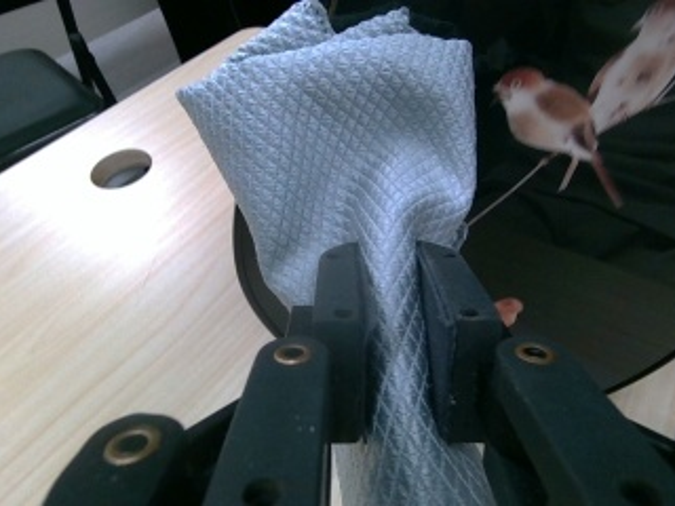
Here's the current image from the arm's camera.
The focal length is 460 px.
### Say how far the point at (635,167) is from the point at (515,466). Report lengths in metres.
About 0.113 m.

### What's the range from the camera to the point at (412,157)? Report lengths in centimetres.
About 10.2 cm.

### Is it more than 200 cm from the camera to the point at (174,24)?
No.

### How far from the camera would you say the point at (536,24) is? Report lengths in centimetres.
About 11.2 cm.

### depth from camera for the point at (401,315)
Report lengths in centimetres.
About 9.1 cm.

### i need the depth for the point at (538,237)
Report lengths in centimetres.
About 15.5 cm.

